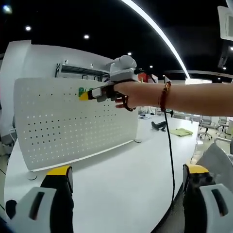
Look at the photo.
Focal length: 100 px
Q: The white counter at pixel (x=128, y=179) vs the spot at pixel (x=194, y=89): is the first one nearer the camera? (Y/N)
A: N
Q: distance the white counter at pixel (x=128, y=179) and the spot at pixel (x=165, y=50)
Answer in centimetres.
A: 389.6 centimetres
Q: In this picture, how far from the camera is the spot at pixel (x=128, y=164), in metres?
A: 0.440 metres
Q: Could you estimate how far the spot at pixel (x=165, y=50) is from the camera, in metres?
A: 2.747 metres
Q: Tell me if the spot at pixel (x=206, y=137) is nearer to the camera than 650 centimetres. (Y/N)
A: Y
